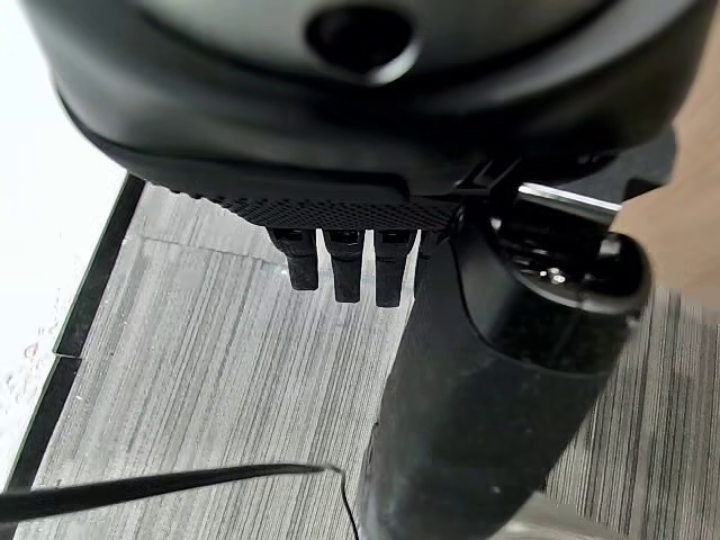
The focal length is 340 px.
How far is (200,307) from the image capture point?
27.43 inches

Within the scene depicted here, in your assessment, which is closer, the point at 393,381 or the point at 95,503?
the point at 393,381

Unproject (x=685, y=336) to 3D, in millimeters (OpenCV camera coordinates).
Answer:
(498, 88, 547)

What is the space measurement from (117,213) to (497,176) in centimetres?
90.6

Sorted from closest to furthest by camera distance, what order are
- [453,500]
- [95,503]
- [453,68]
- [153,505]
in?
[453,68] < [453,500] < [95,503] < [153,505]

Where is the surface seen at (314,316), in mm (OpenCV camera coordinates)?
(-120, 67, 672)

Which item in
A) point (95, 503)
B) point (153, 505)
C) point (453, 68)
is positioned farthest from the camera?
point (153, 505)

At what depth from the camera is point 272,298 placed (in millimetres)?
690

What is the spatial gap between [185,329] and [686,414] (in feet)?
2.903

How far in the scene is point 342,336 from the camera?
656 mm

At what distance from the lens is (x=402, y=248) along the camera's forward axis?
4.88 inches

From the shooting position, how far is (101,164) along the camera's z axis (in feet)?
2.302

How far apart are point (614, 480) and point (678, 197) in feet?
1.388

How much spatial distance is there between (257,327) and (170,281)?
21.7 cm

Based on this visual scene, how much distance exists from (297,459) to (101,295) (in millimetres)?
542

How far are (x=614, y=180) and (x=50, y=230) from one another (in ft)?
2.841

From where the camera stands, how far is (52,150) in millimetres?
614

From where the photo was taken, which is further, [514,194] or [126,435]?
[126,435]

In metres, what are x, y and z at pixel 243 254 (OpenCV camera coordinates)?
(-0.276, -0.058, 0.717)

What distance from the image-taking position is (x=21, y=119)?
56.3 cm

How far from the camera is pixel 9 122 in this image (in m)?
0.546

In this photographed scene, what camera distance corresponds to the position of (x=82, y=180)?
673 mm

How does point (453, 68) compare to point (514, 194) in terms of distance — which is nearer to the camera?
point (453, 68)
